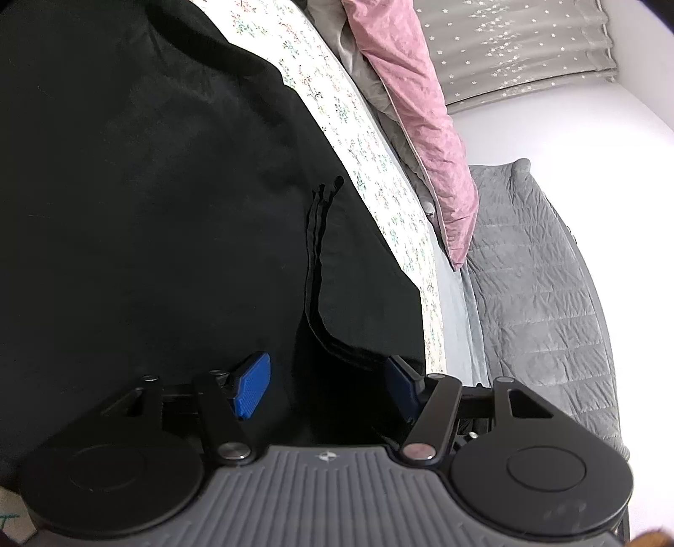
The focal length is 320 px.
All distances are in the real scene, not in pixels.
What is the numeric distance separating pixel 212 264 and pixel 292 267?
62 millimetres

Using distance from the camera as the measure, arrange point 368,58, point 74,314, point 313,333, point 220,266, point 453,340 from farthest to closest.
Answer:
point 453,340 → point 368,58 → point 313,333 → point 220,266 → point 74,314

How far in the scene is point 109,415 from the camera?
0.064 meters

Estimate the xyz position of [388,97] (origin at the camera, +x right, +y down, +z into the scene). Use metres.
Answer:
(0.136, -0.434, 0.613)

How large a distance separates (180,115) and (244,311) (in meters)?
0.109

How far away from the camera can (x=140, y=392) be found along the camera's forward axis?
0.079 m

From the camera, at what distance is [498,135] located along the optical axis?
180.9cm

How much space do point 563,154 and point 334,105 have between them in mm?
1993

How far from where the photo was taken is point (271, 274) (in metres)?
0.178

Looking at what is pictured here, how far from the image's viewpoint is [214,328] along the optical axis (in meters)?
0.136

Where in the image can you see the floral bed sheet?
(362, 168)

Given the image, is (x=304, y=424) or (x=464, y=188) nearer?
(x=304, y=424)

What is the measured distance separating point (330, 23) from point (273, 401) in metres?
0.648

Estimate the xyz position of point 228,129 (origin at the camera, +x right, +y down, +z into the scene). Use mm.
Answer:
(-59, -92, 160)

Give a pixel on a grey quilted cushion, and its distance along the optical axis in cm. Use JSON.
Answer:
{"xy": [539, 286], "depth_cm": 111.2}

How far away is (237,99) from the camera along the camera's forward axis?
0.545 ft

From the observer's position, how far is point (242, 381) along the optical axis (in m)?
0.101

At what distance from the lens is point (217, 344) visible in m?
0.137

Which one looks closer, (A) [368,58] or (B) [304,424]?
(B) [304,424]
